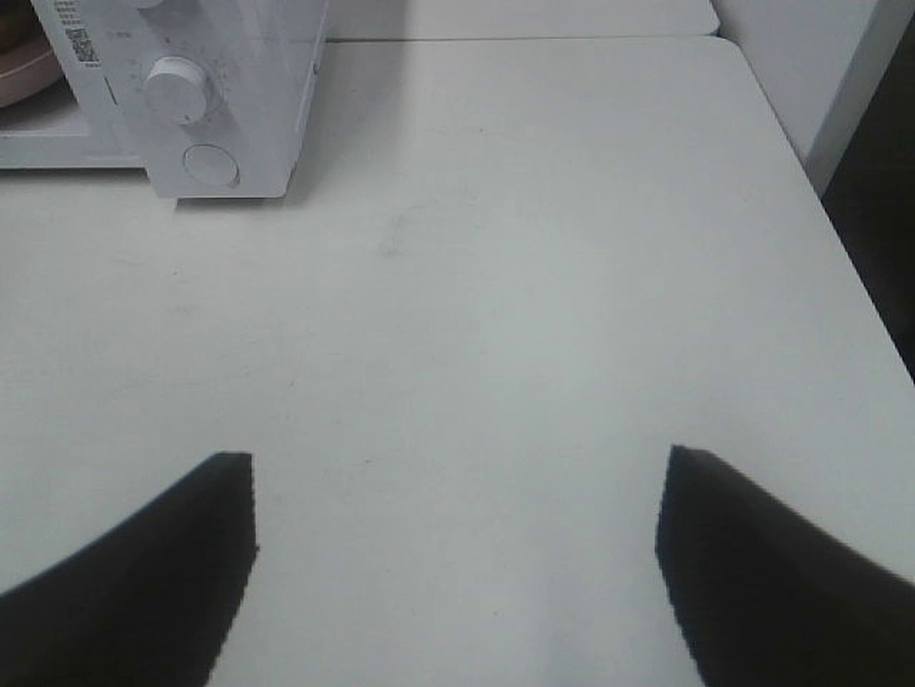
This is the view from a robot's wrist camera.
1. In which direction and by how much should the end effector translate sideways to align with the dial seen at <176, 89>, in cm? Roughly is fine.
16 left
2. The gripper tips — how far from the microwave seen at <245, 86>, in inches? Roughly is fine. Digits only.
16
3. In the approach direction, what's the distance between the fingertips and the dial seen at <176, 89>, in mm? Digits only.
362
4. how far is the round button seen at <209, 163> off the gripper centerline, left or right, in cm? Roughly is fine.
16 left
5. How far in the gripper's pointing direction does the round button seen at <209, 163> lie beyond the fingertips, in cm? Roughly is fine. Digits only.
41
